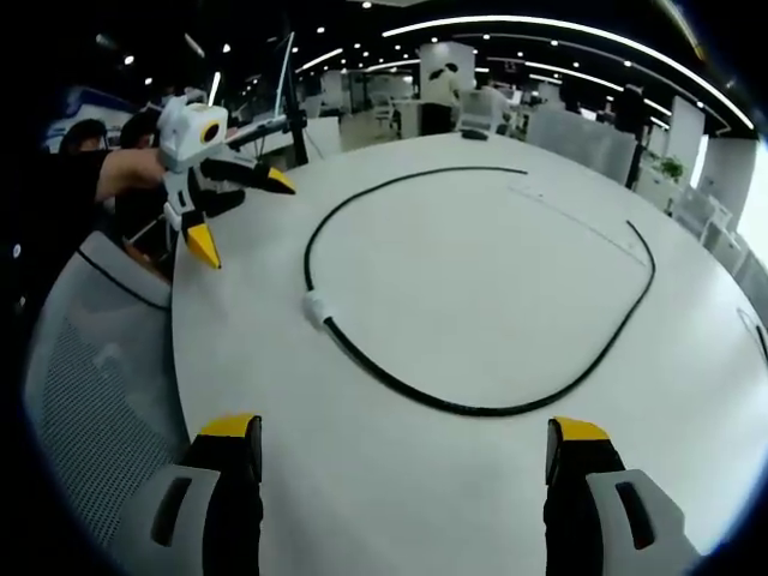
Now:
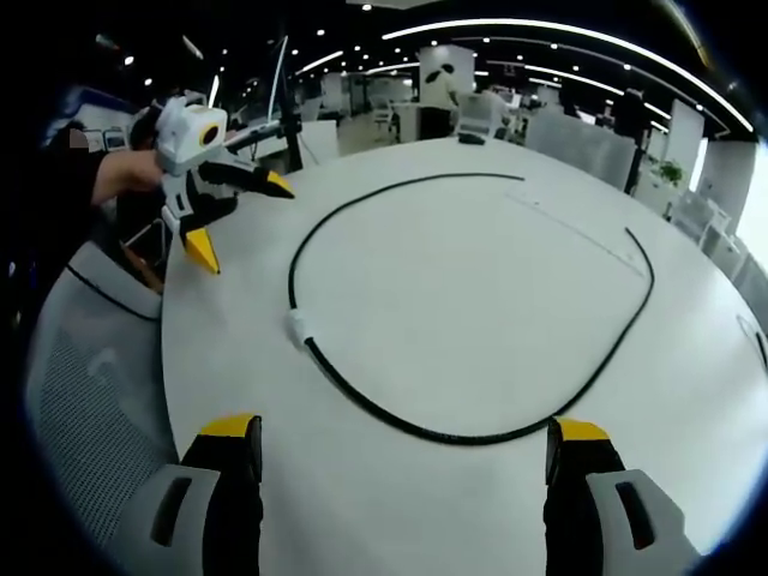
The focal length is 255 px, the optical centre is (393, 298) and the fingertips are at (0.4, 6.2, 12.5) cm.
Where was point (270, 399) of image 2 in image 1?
[279, 389]
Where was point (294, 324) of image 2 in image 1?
[312, 305]
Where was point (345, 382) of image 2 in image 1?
[365, 359]
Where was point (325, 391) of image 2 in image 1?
[338, 375]
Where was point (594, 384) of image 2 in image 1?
[594, 371]
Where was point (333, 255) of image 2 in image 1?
[343, 243]
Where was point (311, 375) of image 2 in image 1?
[330, 354]
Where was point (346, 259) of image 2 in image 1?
[357, 247]
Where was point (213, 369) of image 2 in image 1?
[220, 362]
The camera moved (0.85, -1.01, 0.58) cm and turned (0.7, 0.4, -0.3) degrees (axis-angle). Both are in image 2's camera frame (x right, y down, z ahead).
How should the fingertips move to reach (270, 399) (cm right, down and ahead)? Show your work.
Same point in image 1: (279, 389)
Lens distortion: too large to triangulate
Estimated depth ~ 16.8 cm
Right of the camera ~ -9.4 cm
Down from the camera ~ 7.7 cm
Offset = (right, down, depth) - fingertips = (-9.4, 7.7, 16.8) - (0.4, 6.2, 12.5) = (-9.8, 1.5, 4.3) cm
Would closing now pinch that exact spot? no
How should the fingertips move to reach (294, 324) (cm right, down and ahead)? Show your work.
Same point in image 1: (312, 305)
Lens distortion: too large to triangulate
Estimated depth ~ 20.3 cm
Right of the camera ~ -8.3 cm
Down from the camera ~ 2.2 cm
Offset = (right, down, depth) - fingertips = (-8.3, 2.2, 20.3) - (0.4, 6.2, 12.5) = (-8.7, -4.0, 7.8) cm
Would closing now pinch that exact spot? no
